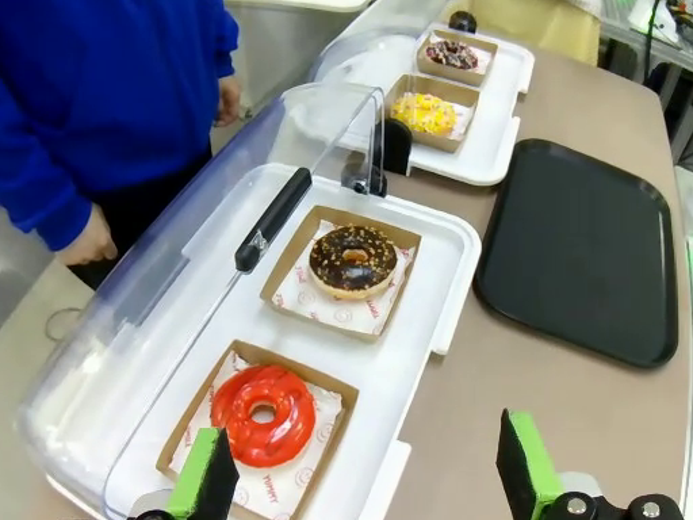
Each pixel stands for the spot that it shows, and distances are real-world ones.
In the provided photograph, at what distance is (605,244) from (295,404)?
0.452 m

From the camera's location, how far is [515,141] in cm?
71.6

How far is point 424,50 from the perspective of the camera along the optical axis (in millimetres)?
831

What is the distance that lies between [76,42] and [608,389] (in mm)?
705

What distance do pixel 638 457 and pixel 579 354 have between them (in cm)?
13.0

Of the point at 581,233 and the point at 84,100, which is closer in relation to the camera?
the point at 84,100

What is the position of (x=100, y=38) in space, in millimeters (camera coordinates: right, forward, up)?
(-285, 487, 265)

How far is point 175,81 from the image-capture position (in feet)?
2.014

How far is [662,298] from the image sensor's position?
1.761ft

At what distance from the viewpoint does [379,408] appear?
1.444 ft

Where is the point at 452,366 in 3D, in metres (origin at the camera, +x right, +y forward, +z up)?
(0.107, 0.475, -0.105)

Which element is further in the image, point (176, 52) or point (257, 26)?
point (257, 26)

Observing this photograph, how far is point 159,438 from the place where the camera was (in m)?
0.413

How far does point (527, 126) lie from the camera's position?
0.745 m

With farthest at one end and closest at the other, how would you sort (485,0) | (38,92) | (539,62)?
1. (485,0)
2. (539,62)
3. (38,92)

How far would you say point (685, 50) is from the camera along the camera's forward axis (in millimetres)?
1086

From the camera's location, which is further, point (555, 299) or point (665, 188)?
point (665, 188)

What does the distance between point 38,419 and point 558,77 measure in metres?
0.985

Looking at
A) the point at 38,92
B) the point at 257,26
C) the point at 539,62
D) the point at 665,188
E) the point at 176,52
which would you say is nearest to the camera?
the point at 38,92

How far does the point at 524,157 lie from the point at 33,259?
1.830 metres

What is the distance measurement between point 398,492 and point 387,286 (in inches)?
8.56

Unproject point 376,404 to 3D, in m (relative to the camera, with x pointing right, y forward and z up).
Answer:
(0.029, 0.443, -0.134)

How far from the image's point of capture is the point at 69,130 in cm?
54.2
